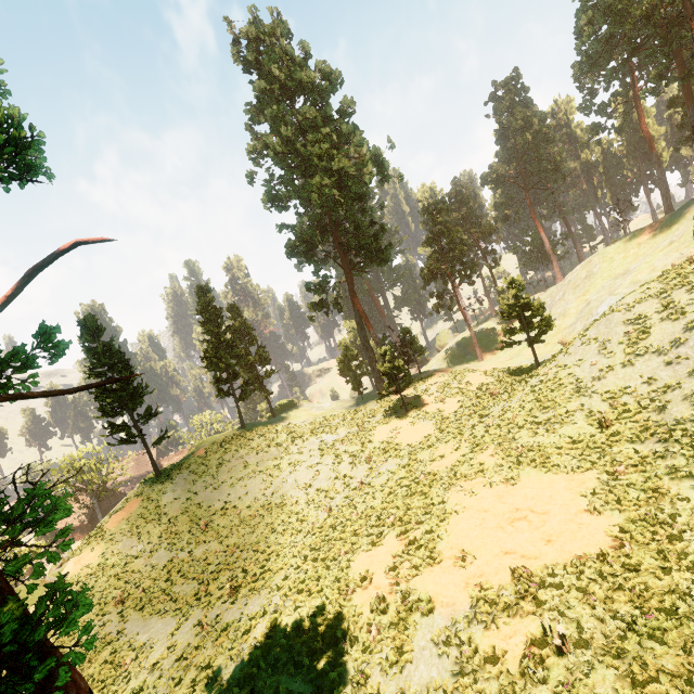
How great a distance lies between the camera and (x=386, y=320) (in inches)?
2916

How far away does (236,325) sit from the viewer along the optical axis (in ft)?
149

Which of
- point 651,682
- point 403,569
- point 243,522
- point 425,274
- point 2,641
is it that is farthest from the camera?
point 425,274

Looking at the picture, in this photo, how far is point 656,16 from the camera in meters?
35.2

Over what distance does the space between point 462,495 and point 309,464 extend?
15.7m

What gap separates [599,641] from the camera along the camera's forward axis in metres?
7.60

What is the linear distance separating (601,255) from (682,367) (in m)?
42.1

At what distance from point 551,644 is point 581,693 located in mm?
987

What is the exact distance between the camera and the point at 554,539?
11.2 m

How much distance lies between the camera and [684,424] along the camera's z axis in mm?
12062

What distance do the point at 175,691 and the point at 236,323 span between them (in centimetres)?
3693

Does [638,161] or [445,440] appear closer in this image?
[445,440]

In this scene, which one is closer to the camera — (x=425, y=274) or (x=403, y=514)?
(x=403, y=514)

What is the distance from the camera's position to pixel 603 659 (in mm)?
7164

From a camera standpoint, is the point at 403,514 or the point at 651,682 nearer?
the point at 651,682

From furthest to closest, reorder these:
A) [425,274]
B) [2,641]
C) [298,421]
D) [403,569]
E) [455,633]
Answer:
[425,274] > [298,421] > [403,569] > [455,633] > [2,641]

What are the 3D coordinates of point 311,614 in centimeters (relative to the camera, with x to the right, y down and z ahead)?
(-129, 977, 1268)

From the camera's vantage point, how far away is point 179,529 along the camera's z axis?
27.2m

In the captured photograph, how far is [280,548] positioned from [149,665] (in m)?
7.26

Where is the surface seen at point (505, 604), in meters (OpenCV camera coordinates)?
(4.41, 7.15, 9.63)

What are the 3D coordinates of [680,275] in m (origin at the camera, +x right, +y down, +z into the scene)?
(17.07, -3.64, 17.77)

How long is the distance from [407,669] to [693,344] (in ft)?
53.3

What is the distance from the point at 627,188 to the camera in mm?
70312
